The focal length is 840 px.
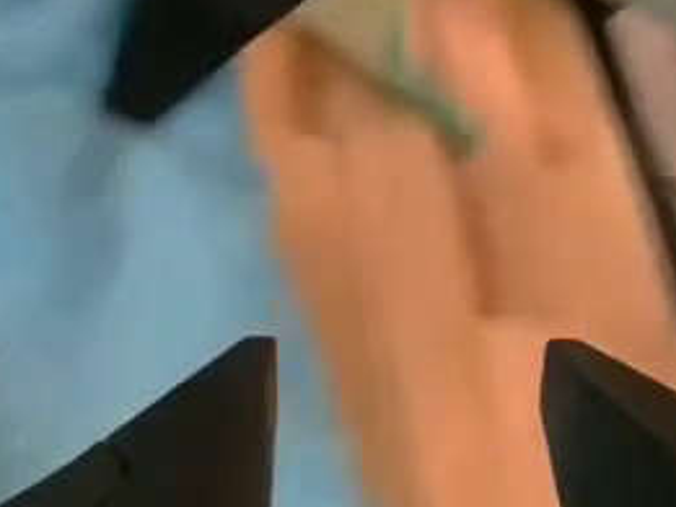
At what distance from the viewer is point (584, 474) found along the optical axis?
92 mm

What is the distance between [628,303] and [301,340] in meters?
0.130

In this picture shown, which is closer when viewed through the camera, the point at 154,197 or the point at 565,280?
the point at 154,197

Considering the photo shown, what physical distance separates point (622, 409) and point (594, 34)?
33.2cm

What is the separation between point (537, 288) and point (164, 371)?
131 mm

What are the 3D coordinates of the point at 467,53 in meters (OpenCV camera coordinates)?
(0.051, -0.079, 0.327)

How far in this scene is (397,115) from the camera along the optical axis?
288 millimetres

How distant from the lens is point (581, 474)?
0.306 ft

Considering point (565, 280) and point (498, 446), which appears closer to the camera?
point (498, 446)

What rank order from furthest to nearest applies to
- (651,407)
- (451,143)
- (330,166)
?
(451,143)
(330,166)
(651,407)

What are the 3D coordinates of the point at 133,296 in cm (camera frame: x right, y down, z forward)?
(-5.0, 1.0, 20.6)

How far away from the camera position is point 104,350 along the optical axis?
0.196m

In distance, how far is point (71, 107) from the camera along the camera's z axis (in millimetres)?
227

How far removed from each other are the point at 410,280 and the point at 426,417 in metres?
0.043

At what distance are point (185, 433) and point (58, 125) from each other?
166 millimetres

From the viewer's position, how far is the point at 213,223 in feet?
0.751

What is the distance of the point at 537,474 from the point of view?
0.234 metres

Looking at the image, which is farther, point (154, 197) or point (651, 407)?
point (154, 197)

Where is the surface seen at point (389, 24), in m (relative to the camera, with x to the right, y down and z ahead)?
(0.019, -0.085, 0.310)

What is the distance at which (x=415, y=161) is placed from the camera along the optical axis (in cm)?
28.0

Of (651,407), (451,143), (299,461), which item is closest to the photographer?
(651,407)

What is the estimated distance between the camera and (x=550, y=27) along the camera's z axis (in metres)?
0.368

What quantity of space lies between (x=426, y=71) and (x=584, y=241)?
8.4cm
